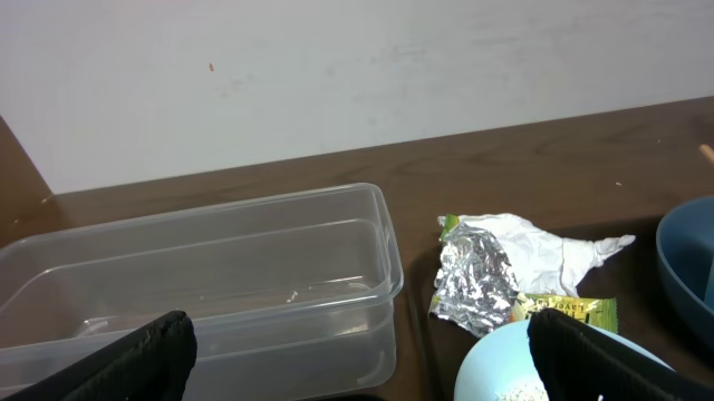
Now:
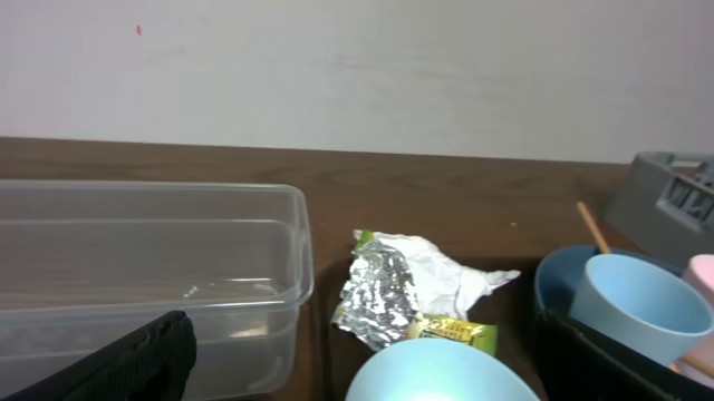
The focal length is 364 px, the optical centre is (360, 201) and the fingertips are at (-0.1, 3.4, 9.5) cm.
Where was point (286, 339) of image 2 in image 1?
[385, 332]
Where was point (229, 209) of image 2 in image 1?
[313, 215]
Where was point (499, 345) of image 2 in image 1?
[621, 320]
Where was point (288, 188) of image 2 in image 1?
[364, 186]
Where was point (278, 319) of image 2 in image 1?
[375, 313]
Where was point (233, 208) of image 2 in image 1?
[316, 214]
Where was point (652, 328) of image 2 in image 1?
out of view
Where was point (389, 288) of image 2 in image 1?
[484, 272]
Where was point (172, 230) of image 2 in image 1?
[266, 242]
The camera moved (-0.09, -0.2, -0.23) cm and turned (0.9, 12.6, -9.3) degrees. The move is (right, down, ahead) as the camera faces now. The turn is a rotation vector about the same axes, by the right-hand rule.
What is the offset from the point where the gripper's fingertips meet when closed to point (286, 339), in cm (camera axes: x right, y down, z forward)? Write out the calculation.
Same point in image 1: (385, 332)
Lens distortion: small
Without the rotation = (385, 332) rotated by (-0.9, -12.6, 9.3) degrees = (282, 336)
Shift in x = 282 - 286 = -4 px, too small to triangulate
Estimated depth ≈ 22.2 cm
Right of the camera = (x - centre x) · depth / focal length = (286 - 360) · 22.2 / 364 = -4.5 cm
Down from the camera = (y - centre y) · depth / focal length = (339 - 201) · 22.2 / 364 = 8.4 cm
From the fingertips = (right, down, depth) - fingertips = (-4.5, 8.4, 22.2) - (-0.1, 3.4, 9.5) = (-4.4, 5.0, 12.7) cm
Would the fingertips close on that exact spot? no
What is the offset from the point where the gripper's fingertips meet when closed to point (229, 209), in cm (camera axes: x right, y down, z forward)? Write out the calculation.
Same point in image 1: (313, 215)
Lens distortion: small
Without the rotation = (313, 215) rotated by (-0.9, -12.6, 9.3) degrees = (226, 207)
Shift in x = 226 - 229 = -3 px, too small to triangulate
Estimated depth ≈ 29.8 cm
Right of the camera = (x - centre x) · depth / focal length = (229 - 360) · 29.8 / 364 = -10.7 cm
Down from the camera = (y - centre y) · depth / focal length = (209 - 201) · 29.8 / 364 = 0.7 cm
From the fingertips = (right, down, depth) - fingertips = (-10.7, 0.7, 29.8) - (-0.1, 3.4, 9.5) = (-10.6, -2.7, 20.3) cm
Would the fingertips close on that exact spot? no
